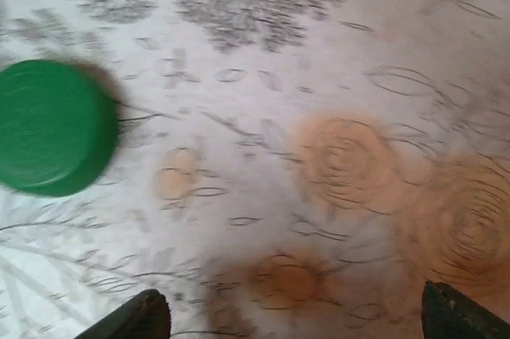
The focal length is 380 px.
- Is the target, the dark green cap, left or right of where the fingers are?
- left
- How much more must the gripper move forward for its fingers to be level with the dark green cap?
- 31 millimeters
- Relative to the claw's center line in the wrist camera, how far up or down is the dark green cap?
- up by 36 millimeters
